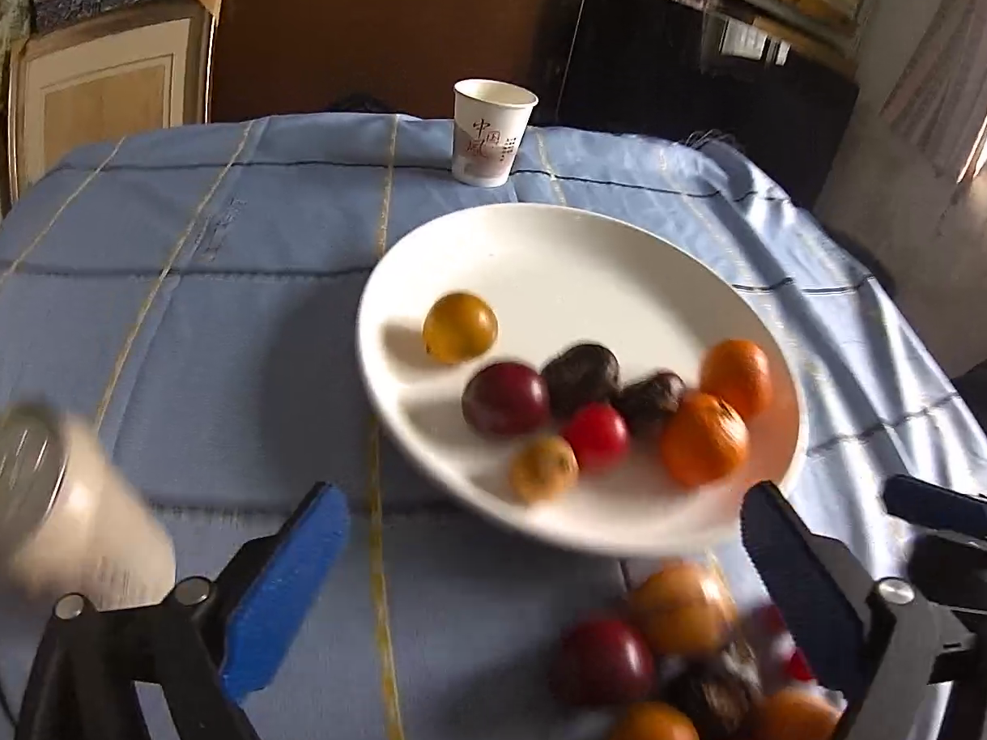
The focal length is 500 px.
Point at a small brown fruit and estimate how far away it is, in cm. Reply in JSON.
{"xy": [543, 468], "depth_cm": 20.3}
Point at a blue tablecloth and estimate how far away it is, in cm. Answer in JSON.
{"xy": [187, 321], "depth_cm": 24.1}
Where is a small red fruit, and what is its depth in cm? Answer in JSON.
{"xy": [596, 435], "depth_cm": 21.8}
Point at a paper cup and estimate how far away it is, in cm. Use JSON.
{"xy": [492, 142], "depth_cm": 39.1}
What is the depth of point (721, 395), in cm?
25.5
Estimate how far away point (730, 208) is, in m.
0.508
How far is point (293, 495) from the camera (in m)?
0.194
